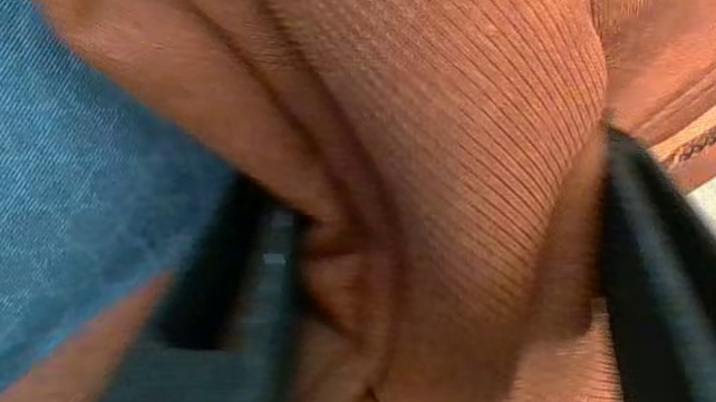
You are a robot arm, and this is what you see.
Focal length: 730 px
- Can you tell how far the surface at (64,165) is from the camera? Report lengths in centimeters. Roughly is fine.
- 11 cm
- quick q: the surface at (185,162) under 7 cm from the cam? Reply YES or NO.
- NO
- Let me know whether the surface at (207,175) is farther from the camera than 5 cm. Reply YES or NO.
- YES
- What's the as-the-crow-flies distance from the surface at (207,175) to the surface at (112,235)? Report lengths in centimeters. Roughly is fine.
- 2 cm
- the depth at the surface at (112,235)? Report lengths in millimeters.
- 116 mm
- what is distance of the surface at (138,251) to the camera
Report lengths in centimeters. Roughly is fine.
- 12 cm
